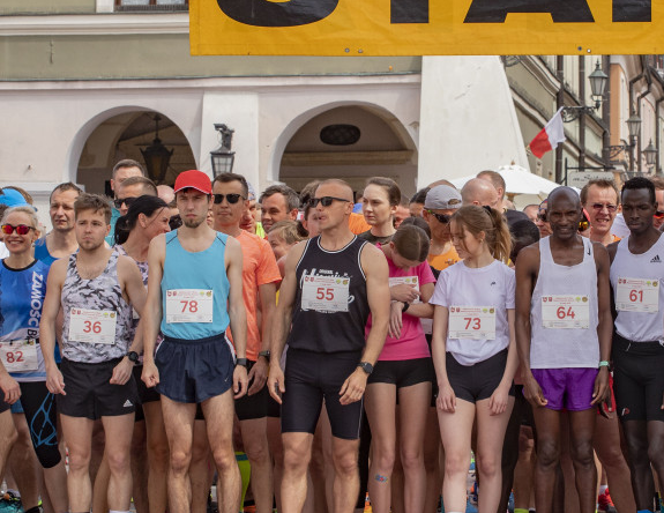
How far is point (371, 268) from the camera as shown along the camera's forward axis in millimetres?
7849

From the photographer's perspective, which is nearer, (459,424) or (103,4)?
(459,424)

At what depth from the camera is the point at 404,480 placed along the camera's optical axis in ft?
26.4

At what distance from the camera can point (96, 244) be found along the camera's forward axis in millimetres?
8106

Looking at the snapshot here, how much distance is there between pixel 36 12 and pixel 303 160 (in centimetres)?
618

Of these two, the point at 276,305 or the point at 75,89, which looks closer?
the point at 276,305

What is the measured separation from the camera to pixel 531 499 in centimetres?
908

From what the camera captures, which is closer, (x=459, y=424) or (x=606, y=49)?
(x=606, y=49)

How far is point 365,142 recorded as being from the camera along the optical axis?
2623cm

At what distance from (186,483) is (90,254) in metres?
1.40

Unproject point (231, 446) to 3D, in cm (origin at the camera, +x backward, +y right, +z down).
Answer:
(-795, -56, 105)

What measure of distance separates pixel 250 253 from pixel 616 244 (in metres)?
2.11

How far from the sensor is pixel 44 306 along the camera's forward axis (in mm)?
8219

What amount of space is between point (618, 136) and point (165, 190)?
129 ft

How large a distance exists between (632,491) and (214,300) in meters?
2.60

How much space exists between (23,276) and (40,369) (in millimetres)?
566

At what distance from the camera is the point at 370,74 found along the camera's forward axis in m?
22.4

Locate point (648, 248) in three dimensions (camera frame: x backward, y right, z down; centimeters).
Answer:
(-784, 177, -4)

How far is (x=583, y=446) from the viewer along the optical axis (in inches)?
304

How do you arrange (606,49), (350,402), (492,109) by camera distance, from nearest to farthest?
(606,49) → (350,402) → (492,109)

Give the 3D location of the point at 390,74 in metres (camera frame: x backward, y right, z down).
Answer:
(-22.27, 0.93, -2.87)

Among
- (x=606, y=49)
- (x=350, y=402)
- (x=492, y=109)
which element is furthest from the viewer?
(x=492, y=109)

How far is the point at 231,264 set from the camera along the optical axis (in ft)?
26.1
